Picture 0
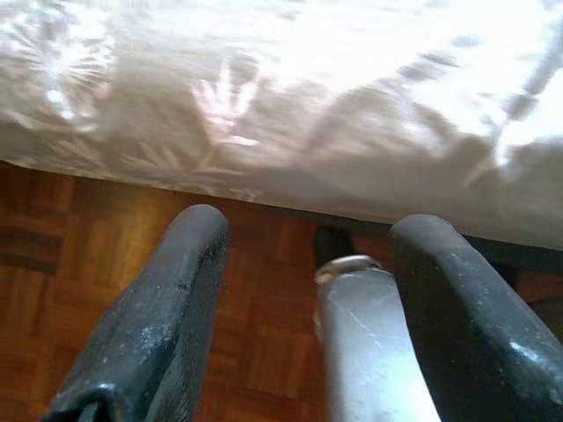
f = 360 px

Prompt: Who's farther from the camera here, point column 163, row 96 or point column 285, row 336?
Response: point column 285, row 336

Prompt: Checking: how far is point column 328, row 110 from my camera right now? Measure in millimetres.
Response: 234 mm

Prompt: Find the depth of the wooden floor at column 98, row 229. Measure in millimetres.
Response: 724 mm

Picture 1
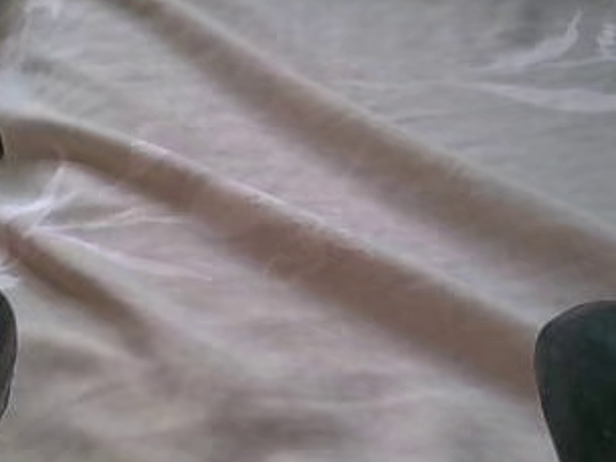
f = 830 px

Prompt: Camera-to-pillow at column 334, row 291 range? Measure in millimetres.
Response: 287 mm

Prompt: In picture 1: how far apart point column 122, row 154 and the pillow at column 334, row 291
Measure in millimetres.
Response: 104 mm

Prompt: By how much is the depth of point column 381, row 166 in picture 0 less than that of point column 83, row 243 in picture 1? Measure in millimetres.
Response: 45 mm

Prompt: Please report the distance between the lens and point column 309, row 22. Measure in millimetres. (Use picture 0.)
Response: 232 mm

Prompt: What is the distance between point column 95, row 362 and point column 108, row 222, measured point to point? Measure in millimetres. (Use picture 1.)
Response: 67 mm

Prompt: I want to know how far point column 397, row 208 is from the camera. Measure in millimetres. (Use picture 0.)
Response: 281 mm

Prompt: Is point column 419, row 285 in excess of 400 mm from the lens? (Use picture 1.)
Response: no

